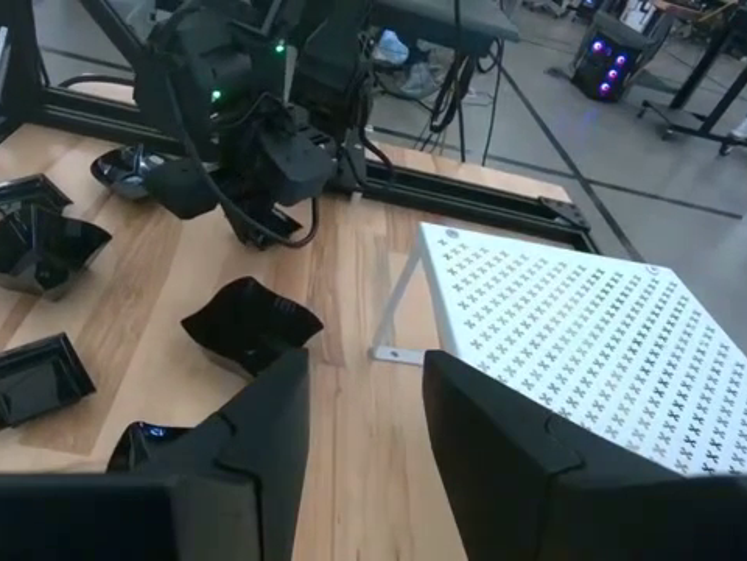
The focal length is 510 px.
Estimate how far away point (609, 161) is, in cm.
352.4
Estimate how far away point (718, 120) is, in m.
4.404
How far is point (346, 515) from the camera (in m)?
0.338
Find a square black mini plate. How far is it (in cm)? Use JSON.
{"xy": [33, 381], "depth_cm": 35.3}
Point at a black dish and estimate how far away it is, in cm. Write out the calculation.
Location: (33, 254)
Edge pixels: (4, 219), (74, 278)
Apparent span = √((74 − 4)² + (278 − 219)²) = 92 px
Actual span ≈ 8.0 cm
Depth = focal length × actual span / apparent span = 510 × 8.0 / 92 = 44.3 cm
